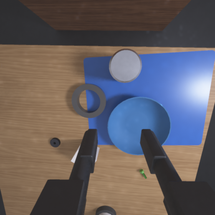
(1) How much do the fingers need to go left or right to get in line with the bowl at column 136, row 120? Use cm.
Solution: right by 8.0 centimeters
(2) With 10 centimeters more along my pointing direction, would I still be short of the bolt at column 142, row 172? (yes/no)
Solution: yes
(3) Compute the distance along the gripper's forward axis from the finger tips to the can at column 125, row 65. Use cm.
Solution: 16.8 centimeters
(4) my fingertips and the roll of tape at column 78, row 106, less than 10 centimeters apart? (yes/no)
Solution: no
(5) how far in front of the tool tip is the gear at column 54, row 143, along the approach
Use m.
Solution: 0.240 meters
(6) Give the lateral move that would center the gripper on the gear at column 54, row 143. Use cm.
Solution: left by 21.9 centimeters
